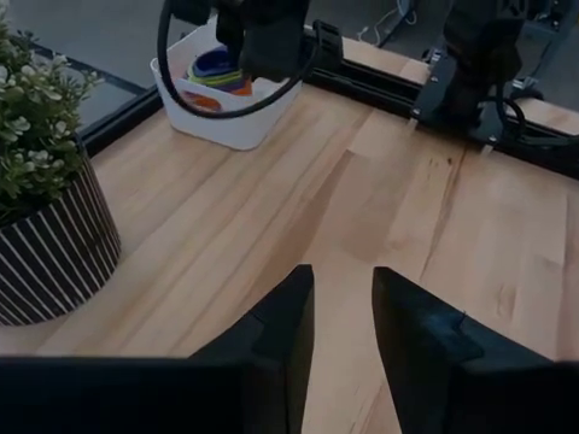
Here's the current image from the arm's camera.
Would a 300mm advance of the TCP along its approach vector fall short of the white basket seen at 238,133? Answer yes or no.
yes
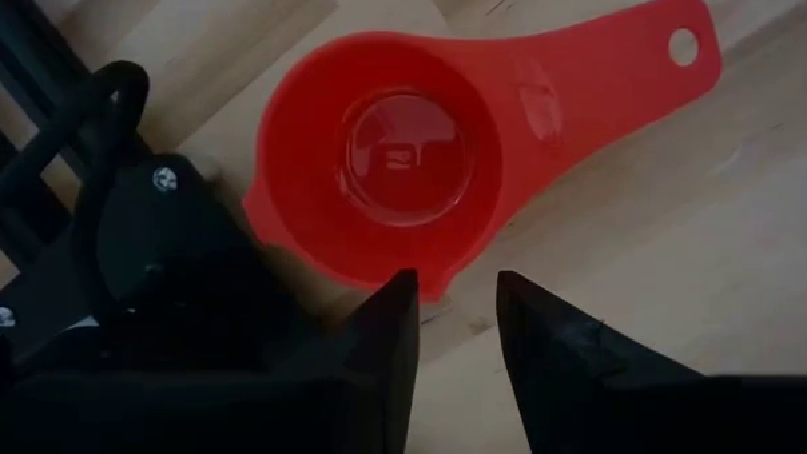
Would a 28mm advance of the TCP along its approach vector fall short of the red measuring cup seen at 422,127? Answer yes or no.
yes
